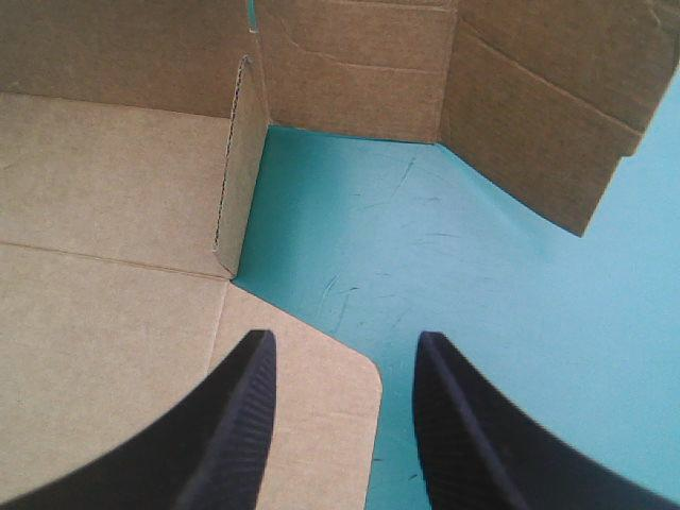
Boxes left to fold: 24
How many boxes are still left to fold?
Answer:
There are 24 boxes left to fold.
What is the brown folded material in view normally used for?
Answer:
Packing, storing or shipping things
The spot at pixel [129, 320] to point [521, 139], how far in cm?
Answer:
23.8 cm
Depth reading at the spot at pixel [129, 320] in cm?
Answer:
30.5 cm, roughly.
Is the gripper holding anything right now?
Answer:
No, the gripper's fingers are open with nothing between them.
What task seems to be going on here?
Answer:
Possibly folding or assembling cardboard
